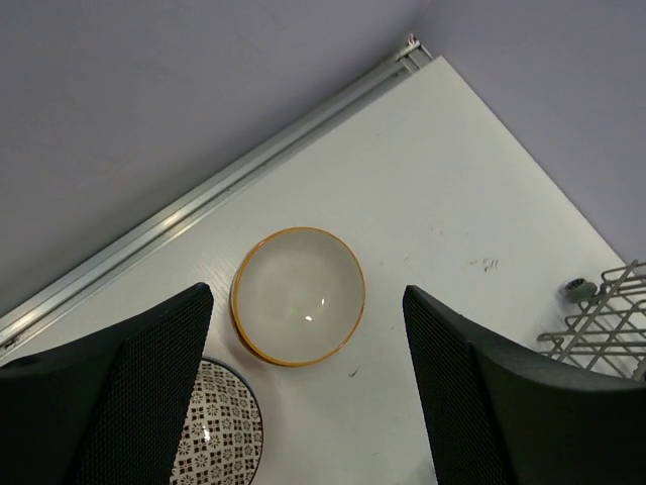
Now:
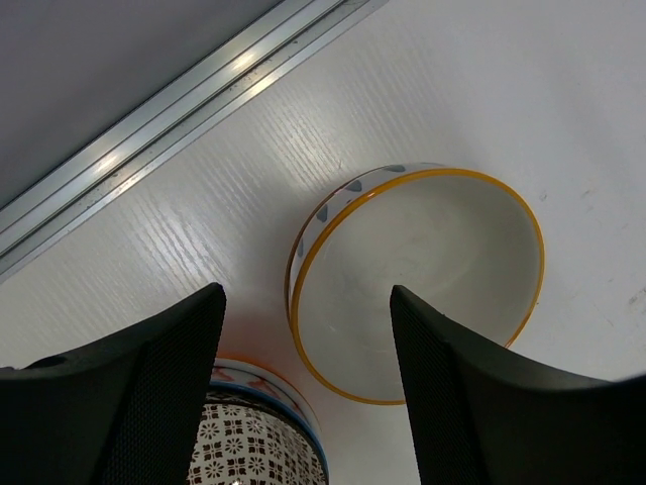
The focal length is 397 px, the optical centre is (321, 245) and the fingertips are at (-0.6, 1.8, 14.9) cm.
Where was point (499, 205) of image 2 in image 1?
[333, 249]
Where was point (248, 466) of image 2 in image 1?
[206, 412]
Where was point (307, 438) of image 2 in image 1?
[246, 386]
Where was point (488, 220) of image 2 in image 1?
[331, 260]
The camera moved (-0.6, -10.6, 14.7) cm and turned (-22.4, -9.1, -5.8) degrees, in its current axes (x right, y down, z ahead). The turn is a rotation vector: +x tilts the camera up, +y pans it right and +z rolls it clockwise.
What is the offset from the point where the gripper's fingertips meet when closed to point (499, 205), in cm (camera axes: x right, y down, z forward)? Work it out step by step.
Same point in image 1: (333, 249)
Lens distortion: small
Without the rotation = (333, 249) rotated by (22.4, 9.1, 5.8) degrees = (409, 89)
Parallax in y = 89 - 205 = -116 px
Pixels from centre = 89 - 245 = -156 px
Depth = (focal length * move down - pixels from centre * move ahead) / parallax = (397 * (-10.6) - (-156) * 14.7) / (-116) = (-4208.2 - (-2293.2)) / (-116) = -1915 / (-116) = 16.5 cm
Right of the camera = (x - centre x) * depth / focal length = (499 - 321) * 16.5 / 397 = 7.4 cm
Down from the camera = (y - centre y) * depth / focal length = (205 - 245) * 16.5 / 397 = -1.7 cm
From the fingertips = (right, down, depth) - fingertips = (7.4, -1.7, 16.5) - (-0.6, 1.8, 14.9) = (8.0, -3.5, 1.6) cm
If I closed now, would that point be between the fingertips? no
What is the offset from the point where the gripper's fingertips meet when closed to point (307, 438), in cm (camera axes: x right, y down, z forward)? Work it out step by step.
Same point in image 1: (246, 386)
Lens distortion: small
Without the rotation = (246, 386) rotated by (22.4, 9.1, 5.8) degrees = (308, 220)
Parallax in y = 220 - 438 = -218 px
Pixels from centre = 220 - 245 = -25 px
Depth = (focal length * move down - pixels from centre * move ahead) / parallax = (397 * (-10.6) - (-25) * 14.7) / (-218) = (-4208.2 - (-367.5)) / (-218) = -3840.7 / (-218) = 17.6 cm
Right of the camera = (x - centre x) * depth / focal length = (307 - 321) * 17.6 / 397 = -0.6 cm
Down from the camera = (y - centre y) * depth / focal length = (438 - 245) * 17.6 / 397 = 8.6 cm
From the fingertips = (right, down, depth) - fingertips = (-0.6, 8.6, 17.6) - (-0.6, 1.8, 14.9) = (0.0, 6.8, 2.7) cm
If I closed now, would that point be between the fingertips? no
